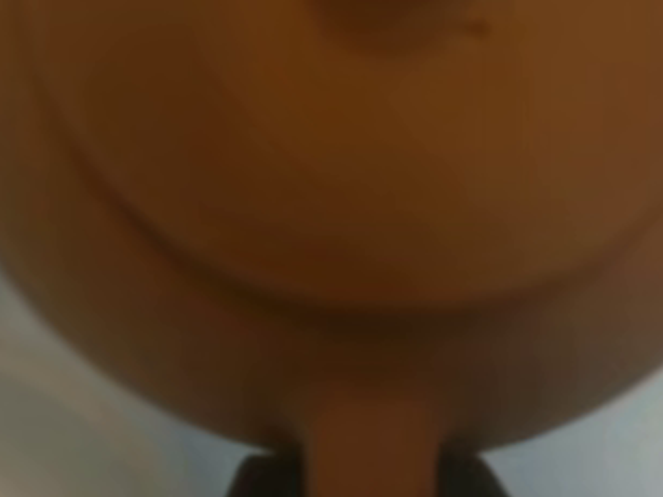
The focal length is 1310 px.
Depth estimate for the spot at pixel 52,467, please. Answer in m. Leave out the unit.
0.27
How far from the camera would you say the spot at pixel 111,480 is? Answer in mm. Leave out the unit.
265
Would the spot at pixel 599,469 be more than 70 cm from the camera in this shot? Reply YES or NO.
NO
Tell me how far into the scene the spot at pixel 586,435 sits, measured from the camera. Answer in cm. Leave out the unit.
27
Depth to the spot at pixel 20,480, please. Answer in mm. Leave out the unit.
268
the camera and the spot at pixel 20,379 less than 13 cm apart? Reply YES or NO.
NO
